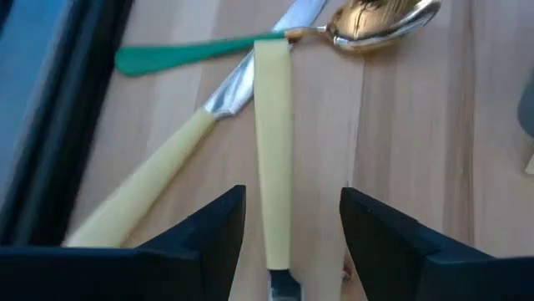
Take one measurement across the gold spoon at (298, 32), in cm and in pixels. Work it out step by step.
Physical size: about 16.6 cm
Edges: (119, 50), (431, 19)
Apparent size = sqrt((431 - 119)^2 + (50 - 19)^2) = 314 px
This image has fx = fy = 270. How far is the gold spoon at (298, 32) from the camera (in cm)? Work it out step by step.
Distance from the camera = focal length * physical size / apparent size = 270 * 16.6 / 314 = 14.3 cm
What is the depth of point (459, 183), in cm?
12.8
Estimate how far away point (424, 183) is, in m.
0.129
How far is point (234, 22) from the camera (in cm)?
15.3
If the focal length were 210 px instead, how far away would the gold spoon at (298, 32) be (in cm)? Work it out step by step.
Distance from the camera = focal length * physical size / apparent size = 210 * 16.6 / 314 = 11.1 cm
